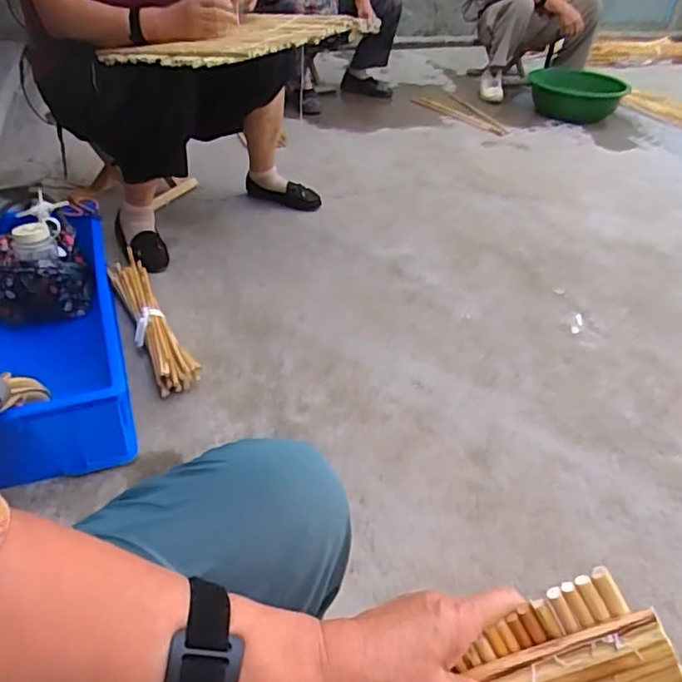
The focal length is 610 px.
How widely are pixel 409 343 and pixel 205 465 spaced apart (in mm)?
963

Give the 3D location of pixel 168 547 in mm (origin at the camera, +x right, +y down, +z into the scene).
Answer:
(-106, 127, 373)

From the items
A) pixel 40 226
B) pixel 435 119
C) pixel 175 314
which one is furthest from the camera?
pixel 435 119

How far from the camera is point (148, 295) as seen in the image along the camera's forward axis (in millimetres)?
1327

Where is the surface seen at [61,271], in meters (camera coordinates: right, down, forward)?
(-0.572, -0.142, 1.238)

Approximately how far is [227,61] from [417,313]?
684 mm

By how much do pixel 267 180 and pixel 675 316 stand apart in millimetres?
1171

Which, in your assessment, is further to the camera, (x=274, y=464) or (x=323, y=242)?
(x=323, y=242)

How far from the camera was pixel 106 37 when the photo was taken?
1328mm

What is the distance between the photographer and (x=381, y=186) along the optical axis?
2.083 meters

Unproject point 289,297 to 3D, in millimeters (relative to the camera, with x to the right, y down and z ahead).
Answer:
(-122, -104, 1442)

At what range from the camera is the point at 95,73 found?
1360 millimetres

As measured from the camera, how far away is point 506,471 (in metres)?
1.044

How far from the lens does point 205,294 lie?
1407 mm

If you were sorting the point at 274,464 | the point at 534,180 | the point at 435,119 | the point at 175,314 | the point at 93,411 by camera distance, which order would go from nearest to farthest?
1. the point at 274,464
2. the point at 93,411
3. the point at 175,314
4. the point at 534,180
5. the point at 435,119

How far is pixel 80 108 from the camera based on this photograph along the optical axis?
58.85 inches

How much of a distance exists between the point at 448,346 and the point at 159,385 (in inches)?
24.53

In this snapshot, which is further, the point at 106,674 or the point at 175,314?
the point at 175,314

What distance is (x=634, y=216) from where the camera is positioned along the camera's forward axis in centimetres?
193.5

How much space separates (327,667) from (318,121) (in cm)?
275.0

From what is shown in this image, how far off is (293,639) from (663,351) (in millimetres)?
1319

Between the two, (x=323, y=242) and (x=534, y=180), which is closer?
(x=323, y=242)

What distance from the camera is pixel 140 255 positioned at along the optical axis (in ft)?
4.912
